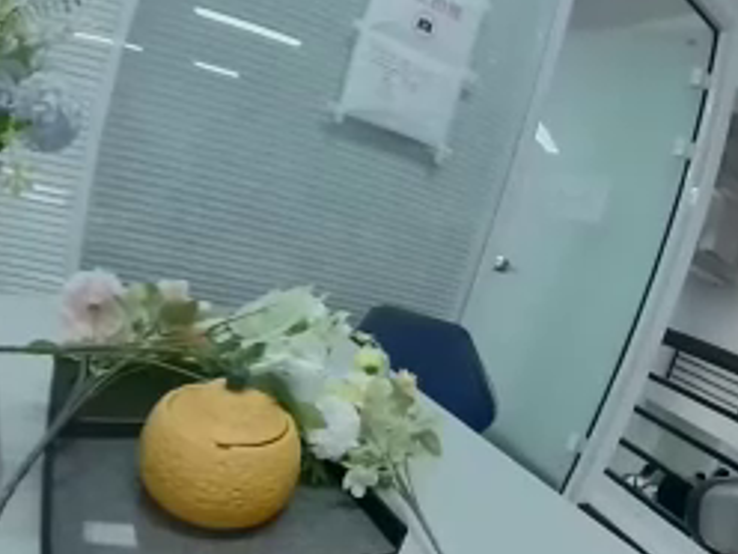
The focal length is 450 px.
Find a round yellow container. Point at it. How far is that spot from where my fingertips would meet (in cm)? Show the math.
Where the fingertips would meet: pixel (400, 543), depth ≈ 11.0 cm
Round yellow container: pixel (221, 457), depth ≈ 22.4 cm
Forward = object depth - fingertip depth = 22.4 - 11.0 = 11.4 cm
Right of the fingertips ≈ -8.5 cm
Down from the fingertips ≈ 0.9 cm
Distance = √(forward² + right² + down²) = √(11.4² + (-8.5)² + 0.9²) = 14.2 cm
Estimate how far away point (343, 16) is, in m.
0.980
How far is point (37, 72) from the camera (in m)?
0.186
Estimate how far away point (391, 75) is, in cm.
107.0
